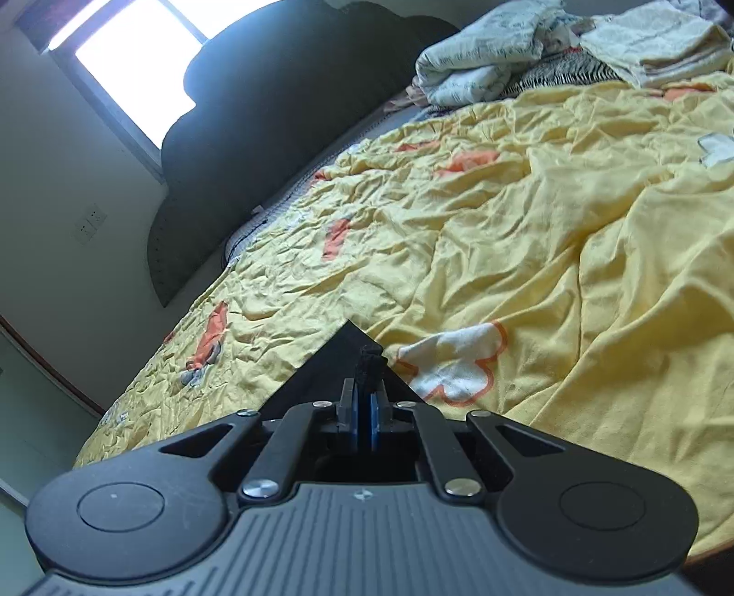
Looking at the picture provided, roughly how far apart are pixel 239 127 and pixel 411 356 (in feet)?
4.833

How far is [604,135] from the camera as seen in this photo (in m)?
0.241

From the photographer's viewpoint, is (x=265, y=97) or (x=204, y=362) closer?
(x=204, y=362)

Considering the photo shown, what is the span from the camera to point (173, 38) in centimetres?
109.1

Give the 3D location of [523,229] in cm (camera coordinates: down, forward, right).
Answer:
(-4.6, 21.2, 10.5)

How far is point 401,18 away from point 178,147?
1400mm

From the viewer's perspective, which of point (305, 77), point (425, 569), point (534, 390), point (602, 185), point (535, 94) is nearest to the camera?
point (425, 569)

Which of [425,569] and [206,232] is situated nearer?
[425,569]

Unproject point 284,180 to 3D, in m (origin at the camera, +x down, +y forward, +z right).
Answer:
(-0.521, 1.432, -0.364)

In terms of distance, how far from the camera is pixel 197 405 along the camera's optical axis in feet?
1.182

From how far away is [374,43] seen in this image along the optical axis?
1448mm

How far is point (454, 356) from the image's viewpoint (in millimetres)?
185

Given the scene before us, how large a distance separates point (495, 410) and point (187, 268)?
147.6 centimetres

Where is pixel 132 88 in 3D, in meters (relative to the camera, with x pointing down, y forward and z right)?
(-0.976, 1.088, -1.075)

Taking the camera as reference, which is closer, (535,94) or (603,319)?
(603,319)

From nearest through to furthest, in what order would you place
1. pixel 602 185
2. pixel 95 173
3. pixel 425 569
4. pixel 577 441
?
pixel 425 569 → pixel 577 441 → pixel 602 185 → pixel 95 173

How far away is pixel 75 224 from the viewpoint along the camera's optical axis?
110.4cm

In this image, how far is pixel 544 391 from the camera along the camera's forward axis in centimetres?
14.0

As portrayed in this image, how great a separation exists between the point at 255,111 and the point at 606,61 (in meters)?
1.375

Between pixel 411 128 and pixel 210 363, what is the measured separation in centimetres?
55.0

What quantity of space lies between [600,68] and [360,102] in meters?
1.327

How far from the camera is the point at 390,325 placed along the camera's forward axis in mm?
238

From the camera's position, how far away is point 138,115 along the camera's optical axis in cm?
114.3
